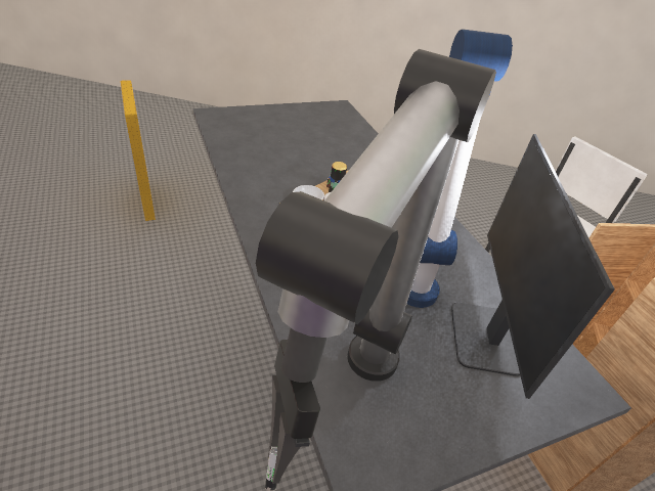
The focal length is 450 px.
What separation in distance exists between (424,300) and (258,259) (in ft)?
3.01

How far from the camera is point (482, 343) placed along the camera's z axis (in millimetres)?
1195

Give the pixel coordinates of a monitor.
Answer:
(533,280)

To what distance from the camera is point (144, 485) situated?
1.70 meters

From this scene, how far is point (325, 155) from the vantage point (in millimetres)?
1860

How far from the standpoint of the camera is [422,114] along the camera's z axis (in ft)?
1.72

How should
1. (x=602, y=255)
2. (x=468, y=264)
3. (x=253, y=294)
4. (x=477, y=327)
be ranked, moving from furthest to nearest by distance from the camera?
(x=253, y=294) > (x=602, y=255) > (x=468, y=264) > (x=477, y=327)

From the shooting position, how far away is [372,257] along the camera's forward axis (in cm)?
38.2

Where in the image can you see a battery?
(271,471)

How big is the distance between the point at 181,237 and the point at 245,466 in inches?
57.32

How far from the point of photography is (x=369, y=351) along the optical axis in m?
1.05

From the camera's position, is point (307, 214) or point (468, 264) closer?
point (307, 214)

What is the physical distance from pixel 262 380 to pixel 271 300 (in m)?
0.98

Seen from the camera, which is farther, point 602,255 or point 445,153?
point 602,255

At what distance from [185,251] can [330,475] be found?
2.00 metres

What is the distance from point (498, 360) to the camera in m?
1.16

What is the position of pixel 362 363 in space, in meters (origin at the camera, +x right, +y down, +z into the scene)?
(0.085, 0.283, 1.074)

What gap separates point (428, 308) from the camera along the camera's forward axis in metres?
1.28

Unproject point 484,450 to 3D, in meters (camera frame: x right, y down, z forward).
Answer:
(0.345, 0.450, 0.983)
